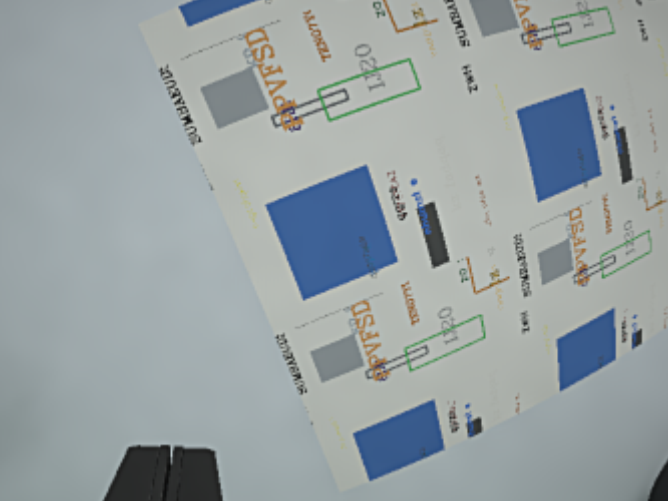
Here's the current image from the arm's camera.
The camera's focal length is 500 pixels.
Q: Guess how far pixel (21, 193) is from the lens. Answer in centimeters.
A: About 14.6 centimeters
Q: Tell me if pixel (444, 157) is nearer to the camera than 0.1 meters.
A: No
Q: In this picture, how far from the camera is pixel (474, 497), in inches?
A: About 9.2 inches
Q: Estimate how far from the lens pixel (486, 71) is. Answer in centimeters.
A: About 17.5 centimeters
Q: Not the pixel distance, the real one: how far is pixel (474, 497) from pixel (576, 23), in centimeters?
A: About 22.9 centimeters
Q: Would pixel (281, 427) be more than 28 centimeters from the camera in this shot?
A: No
